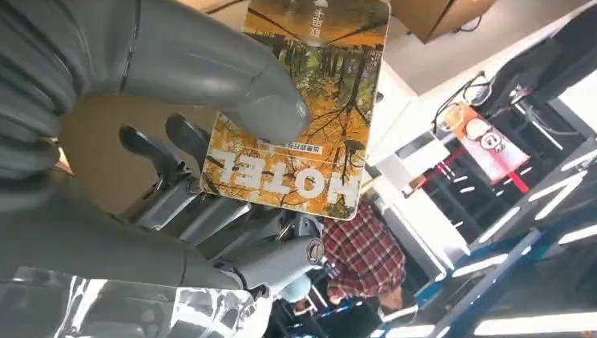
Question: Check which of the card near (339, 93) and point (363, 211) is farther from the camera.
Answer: Point (363, 211) is deeper.

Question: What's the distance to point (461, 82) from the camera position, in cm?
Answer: It's 60.9 centimetres away.

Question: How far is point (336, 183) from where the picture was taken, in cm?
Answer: About 12.1 centimetres.

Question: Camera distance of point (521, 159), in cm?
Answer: About 67.2 centimetres.

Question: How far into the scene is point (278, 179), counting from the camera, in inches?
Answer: Estimated at 4.8 inches.

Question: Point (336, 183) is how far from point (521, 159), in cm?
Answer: Best guess: 69.3 centimetres.

